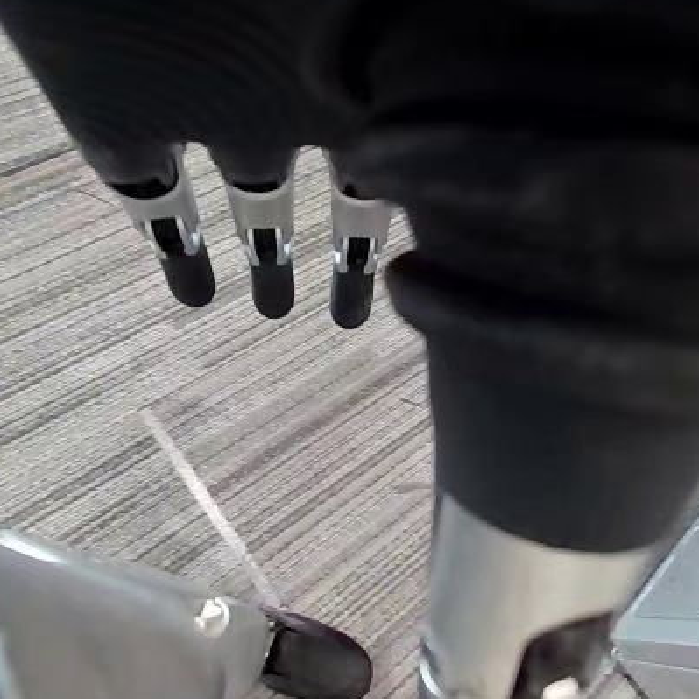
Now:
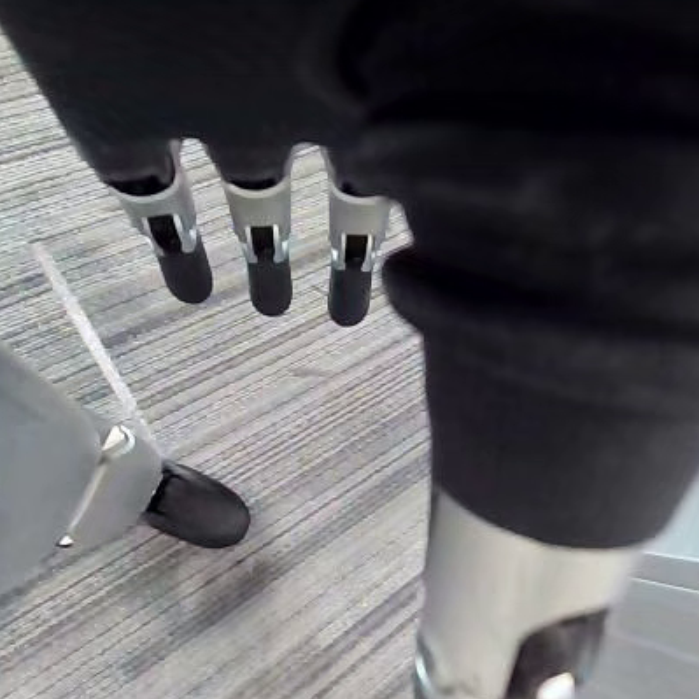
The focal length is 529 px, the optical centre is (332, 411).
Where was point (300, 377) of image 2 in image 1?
[404, 493]
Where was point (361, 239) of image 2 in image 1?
on the gripper
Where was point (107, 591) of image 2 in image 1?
out of view
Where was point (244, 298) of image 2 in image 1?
[335, 425]
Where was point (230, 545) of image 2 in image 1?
out of view
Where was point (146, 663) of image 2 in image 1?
out of view
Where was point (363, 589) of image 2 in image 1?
out of view
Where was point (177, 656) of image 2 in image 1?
out of view
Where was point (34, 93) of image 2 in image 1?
[132, 281]
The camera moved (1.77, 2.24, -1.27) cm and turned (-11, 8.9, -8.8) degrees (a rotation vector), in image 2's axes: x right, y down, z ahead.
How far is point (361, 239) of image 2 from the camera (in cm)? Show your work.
Same point in image 1: it moves with the camera, so can't triangulate
Depth by eye ≈ 15.2 cm
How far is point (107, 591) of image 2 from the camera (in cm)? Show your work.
Same point in image 1: out of view, so can't triangulate
Depth by eye ≈ 51.6 cm
